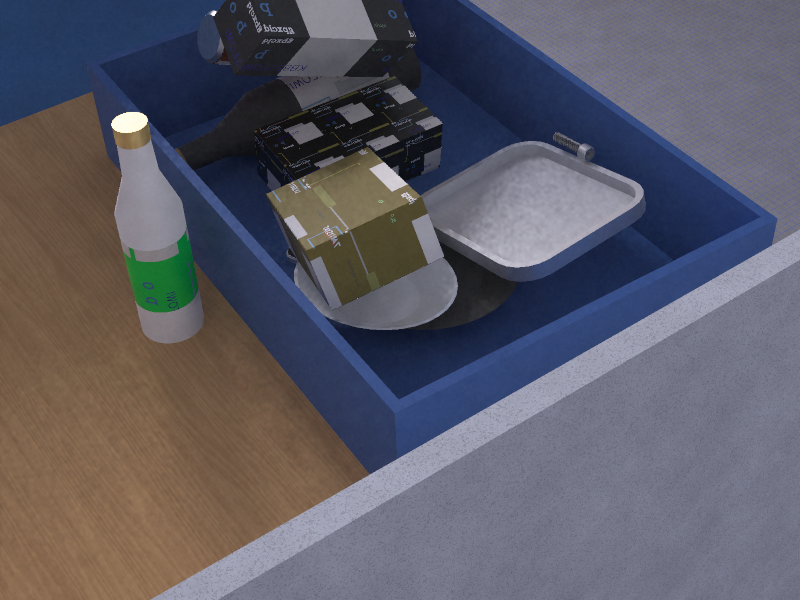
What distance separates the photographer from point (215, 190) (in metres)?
1.353

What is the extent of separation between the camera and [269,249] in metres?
1.279

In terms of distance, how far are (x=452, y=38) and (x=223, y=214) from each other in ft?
1.432

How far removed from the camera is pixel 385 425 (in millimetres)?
983

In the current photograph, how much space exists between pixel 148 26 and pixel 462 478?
111.9 cm

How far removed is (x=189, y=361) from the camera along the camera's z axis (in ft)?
3.840

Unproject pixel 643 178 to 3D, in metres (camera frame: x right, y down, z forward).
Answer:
(0.238, -0.119, 1.235)

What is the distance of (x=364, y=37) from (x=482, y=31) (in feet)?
0.556

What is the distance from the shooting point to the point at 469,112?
1.444 m

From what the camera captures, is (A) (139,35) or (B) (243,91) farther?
(A) (139,35)

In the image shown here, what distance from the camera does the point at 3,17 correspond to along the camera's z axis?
1.523m

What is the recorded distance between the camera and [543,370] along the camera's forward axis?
3.396 ft

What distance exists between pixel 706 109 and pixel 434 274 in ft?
5.693

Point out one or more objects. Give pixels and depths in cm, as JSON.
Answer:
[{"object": "bolt", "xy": [582, 150], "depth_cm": 123.7}, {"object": "box", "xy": [349, 131], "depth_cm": 131.1}]

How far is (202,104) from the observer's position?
4.694ft

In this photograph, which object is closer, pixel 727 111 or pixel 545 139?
pixel 545 139

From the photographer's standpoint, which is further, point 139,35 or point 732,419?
point 139,35

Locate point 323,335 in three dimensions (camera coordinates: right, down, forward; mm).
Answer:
(-62, 29, 1023)
